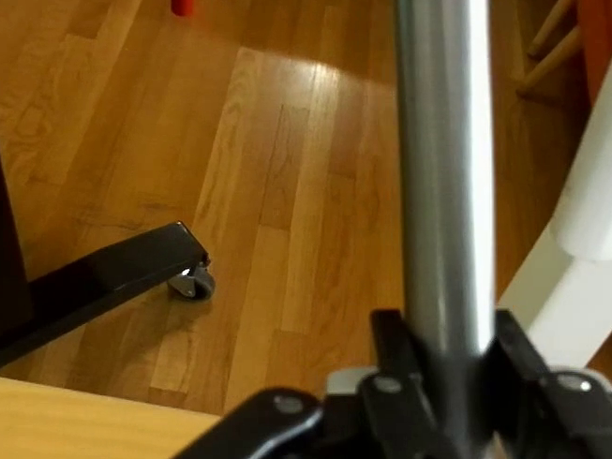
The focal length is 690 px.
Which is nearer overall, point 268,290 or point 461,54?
point 461,54

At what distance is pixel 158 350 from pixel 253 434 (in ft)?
3.113

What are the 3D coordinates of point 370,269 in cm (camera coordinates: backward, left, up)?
(-120.4, -11.4, -7.1)

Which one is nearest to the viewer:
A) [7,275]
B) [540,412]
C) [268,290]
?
[540,412]

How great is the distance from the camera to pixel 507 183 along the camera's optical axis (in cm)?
146.0

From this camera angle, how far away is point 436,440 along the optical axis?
100 millimetres

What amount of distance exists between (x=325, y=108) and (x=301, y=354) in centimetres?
56.5

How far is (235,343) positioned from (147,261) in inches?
7.82

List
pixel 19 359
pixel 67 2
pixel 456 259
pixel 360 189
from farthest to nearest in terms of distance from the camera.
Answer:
pixel 67 2 > pixel 360 189 > pixel 19 359 > pixel 456 259

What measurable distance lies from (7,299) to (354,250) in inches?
23.93

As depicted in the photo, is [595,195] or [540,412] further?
[595,195]

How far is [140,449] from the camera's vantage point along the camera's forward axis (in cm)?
23.0

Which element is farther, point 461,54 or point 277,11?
point 277,11

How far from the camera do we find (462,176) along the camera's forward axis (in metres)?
0.140

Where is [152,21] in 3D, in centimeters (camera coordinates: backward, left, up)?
(-143.8, 31.2, 42.3)

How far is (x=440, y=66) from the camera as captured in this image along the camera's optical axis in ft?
0.453

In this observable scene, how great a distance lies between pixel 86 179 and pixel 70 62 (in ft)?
0.915

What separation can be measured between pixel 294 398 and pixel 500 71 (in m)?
1.681

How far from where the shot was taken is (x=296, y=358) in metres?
1.065

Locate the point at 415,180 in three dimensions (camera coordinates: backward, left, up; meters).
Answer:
(-0.144, -0.023, 0.010)

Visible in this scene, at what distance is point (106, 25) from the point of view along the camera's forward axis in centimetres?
139.9

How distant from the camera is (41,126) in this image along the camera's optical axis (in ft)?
3.993

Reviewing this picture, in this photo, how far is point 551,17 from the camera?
1.672 meters
